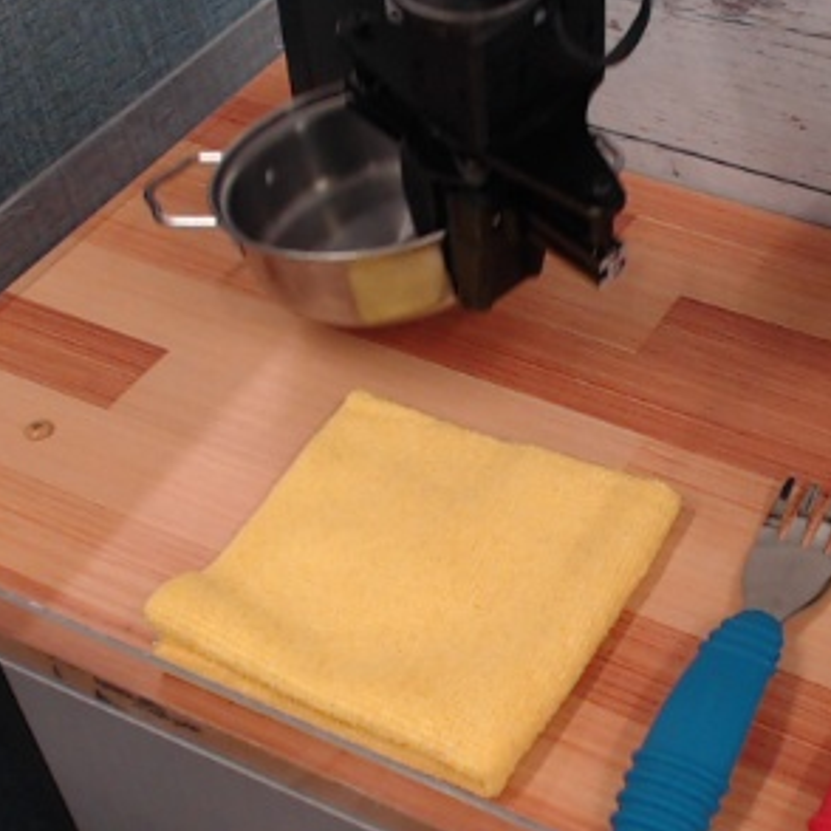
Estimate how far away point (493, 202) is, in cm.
44.9
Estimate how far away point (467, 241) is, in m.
0.466
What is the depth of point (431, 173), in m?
0.465
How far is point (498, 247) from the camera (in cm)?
46.2
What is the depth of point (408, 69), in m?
0.441
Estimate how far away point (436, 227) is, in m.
0.482
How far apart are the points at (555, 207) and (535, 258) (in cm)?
4.2
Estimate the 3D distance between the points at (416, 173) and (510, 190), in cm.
3.0
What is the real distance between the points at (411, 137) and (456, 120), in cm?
2.8
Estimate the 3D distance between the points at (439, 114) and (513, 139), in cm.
2.0
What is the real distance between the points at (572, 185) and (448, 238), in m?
0.068
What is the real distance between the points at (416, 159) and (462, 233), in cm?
2.3
